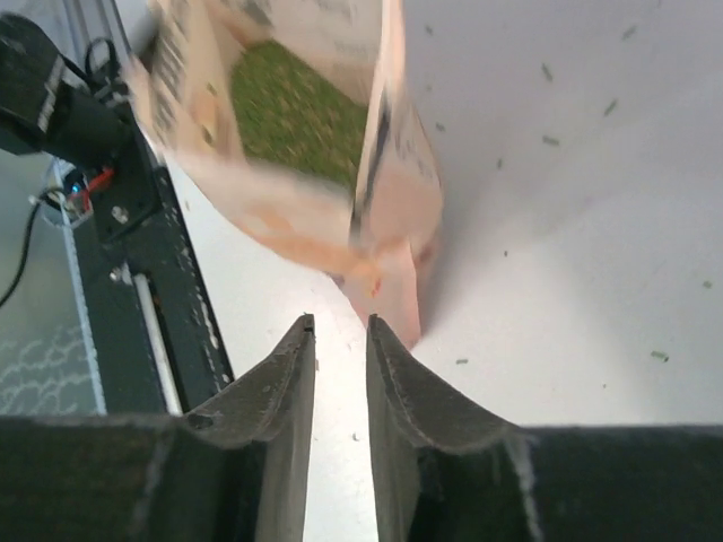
Range to pixel (567, 414)? Report lengths in m. Use a full sentence.
=> Pixel (567, 414) lies at roughly 0.258 m from the camera.
Given pixel (467, 377) and pixel (46, 156), return the one closer to the camera. Use a full sentence.
=> Between pixel (467, 377) and pixel (46, 156), the one that comes first in depth is pixel (467, 377).
Looking at this photo, what's the depth of pixel (499, 382)? Report lengths in m. Use a full sentence.
=> In this image, the depth of pixel (499, 382) is roughly 0.276 m.
Tell me how far into the scene pixel (2, 337) sits, measured from the camera. Report lengths in m. Use a full sentence.
=> Measured from the camera, pixel (2, 337) is 0.467 m away.
Checking: how far is pixel (50, 129) from my camera right now? Report lengths in m. Use a full sentence.
=> The depth of pixel (50, 129) is 0.383 m.
How far into the scene is pixel (297, 311), counting from the camera? Report lengths in m. Use a full sentence.
=> Pixel (297, 311) has a depth from the camera of 0.340 m.
